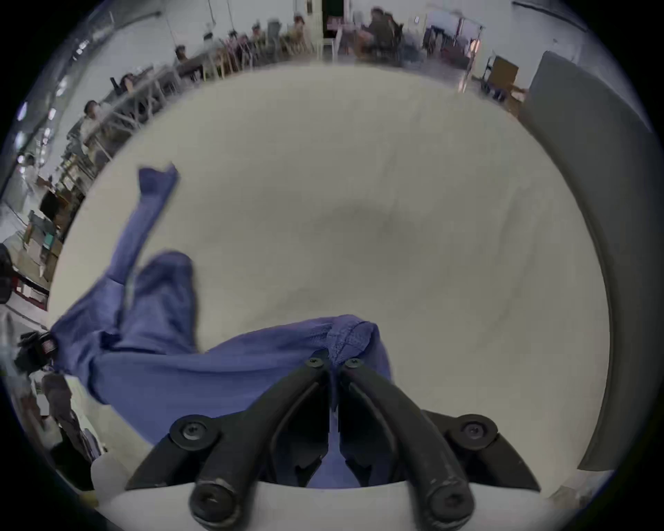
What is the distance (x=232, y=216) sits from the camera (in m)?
0.238

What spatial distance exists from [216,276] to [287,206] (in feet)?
0.406

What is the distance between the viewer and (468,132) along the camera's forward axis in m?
0.343

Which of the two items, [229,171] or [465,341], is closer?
[465,341]

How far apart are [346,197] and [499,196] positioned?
0.285 metres

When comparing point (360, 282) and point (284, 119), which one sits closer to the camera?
point (360, 282)

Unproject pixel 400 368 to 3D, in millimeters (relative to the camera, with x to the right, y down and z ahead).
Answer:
(66, 99, 167)

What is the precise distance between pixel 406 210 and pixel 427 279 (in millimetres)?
93

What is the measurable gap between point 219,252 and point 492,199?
42.6 centimetres

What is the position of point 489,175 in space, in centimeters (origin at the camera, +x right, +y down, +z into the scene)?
(30.7, -17.7, 27.5)

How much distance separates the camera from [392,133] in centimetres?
31.0

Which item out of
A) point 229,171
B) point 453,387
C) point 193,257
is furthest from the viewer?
point 229,171

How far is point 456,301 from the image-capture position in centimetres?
18.9

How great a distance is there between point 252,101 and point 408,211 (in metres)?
0.556

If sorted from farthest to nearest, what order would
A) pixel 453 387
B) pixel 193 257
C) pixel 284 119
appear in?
pixel 284 119, pixel 193 257, pixel 453 387

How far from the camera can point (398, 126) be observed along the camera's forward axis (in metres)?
0.323

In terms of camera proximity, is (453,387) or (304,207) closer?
(453,387)

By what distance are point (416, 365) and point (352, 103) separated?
533 millimetres

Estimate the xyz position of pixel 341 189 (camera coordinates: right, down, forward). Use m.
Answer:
(0.013, -0.101, 0.250)

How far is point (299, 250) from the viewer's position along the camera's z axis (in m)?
0.217

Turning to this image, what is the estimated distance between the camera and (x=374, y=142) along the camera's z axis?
0.967 feet

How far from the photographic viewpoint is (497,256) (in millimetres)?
209

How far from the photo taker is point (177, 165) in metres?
0.306
